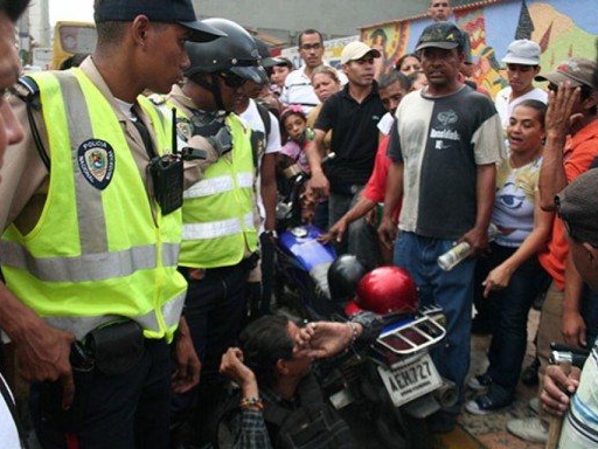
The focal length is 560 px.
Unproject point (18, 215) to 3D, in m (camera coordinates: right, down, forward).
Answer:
(-0.81, -0.03, 1.59)

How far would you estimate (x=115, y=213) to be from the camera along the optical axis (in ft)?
5.41

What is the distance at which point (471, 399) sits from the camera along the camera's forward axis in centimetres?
334

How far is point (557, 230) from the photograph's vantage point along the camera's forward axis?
2.82 metres

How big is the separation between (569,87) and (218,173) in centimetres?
174

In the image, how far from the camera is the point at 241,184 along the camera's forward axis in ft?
9.20

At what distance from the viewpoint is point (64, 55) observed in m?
10.7

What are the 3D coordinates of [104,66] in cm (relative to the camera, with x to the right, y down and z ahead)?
(-64, -52, 181)

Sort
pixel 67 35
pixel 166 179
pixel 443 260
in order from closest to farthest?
pixel 166 179
pixel 443 260
pixel 67 35

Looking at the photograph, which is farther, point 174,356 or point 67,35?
point 67,35

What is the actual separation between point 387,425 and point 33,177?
2.12m

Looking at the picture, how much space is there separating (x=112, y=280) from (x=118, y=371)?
283mm

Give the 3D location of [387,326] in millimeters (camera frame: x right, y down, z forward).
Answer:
(456, 529, 2879)

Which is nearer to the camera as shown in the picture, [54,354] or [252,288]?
[54,354]

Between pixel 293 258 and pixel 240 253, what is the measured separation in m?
1.33

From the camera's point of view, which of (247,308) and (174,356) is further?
(247,308)

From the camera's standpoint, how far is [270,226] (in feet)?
12.6

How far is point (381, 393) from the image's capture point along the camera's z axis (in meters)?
2.81

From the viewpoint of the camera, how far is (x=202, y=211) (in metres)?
2.64

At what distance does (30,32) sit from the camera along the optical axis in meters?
22.1

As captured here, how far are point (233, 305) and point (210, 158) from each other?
0.78m

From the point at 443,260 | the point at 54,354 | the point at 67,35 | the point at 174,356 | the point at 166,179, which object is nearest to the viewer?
the point at 54,354

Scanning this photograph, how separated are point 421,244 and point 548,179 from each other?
2.62 ft
